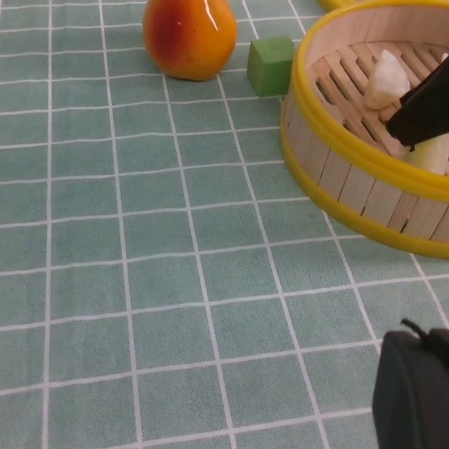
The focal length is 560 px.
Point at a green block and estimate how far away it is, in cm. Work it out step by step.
Location: (271, 57)
Endpoints: (270, 37), (270, 96)
Size in pixels = 96 − 37 = 59 px
Actual size ≈ 4.8 cm
Depth = focal length × actual size ÷ size in pixels = 560 × 4.8 ÷ 59 = 45.6 cm
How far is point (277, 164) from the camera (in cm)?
44.1
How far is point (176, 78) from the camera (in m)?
0.504
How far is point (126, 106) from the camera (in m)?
0.477
